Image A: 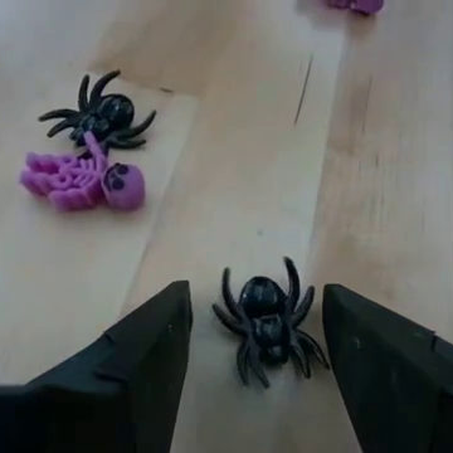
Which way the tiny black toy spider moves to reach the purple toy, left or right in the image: left.
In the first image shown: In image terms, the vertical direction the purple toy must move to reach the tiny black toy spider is down.
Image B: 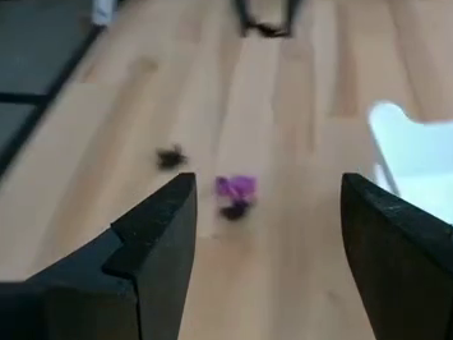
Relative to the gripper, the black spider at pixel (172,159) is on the left.
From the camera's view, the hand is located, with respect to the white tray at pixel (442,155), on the left.
